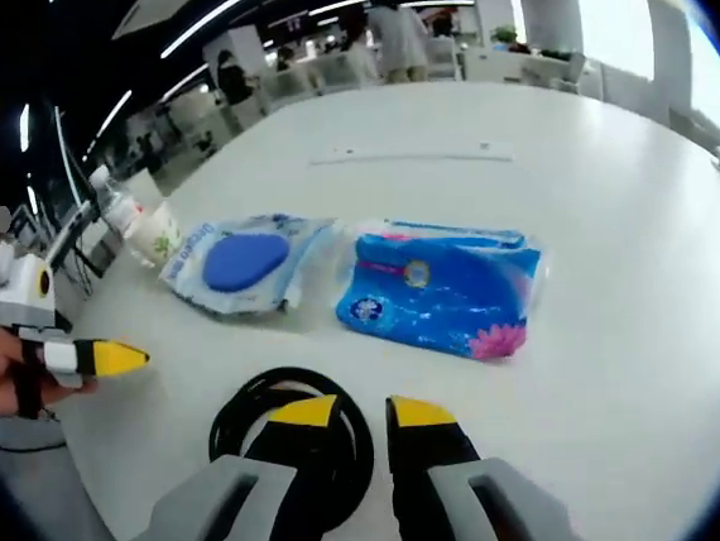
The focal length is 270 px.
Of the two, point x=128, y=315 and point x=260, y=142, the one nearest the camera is point x=128, y=315.
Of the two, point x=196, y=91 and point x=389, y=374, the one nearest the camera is point x=389, y=374.
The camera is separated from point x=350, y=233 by 9.7 inches.
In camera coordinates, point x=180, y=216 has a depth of 16.1 inches.
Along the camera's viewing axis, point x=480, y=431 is 4.5 inches out.
